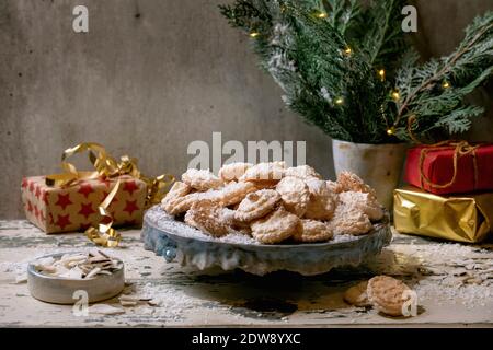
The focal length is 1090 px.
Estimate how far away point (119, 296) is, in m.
1.108
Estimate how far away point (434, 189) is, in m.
1.299
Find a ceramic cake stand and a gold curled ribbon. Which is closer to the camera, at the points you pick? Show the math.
Ceramic cake stand: pixel (253, 252), depth ≈ 107.8 cm
Gold curled ribbon: pixel (107, 172), depth ≈ 137.1 cm
Comparison: 107.8 < 137.1
Answer: ceramic cake stand
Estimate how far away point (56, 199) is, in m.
1.319
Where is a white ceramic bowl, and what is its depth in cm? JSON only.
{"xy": [72, 286], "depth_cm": 108.2}
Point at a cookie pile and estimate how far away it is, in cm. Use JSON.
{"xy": [273, 203], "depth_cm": 110.1}
